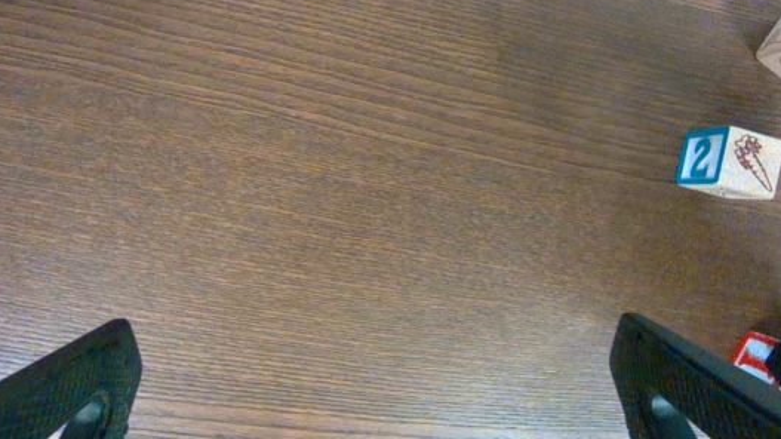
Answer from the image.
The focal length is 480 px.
Input: How far must the jaws travel forward to reach the level of the cube at (731, 157) (centimetres)? Round it. Format: JSON
Output: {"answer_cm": 14}
Input: Should the hand be moved left or right to match up with the cube at (731, 157)? Format: JSON
Output: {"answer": "right"}
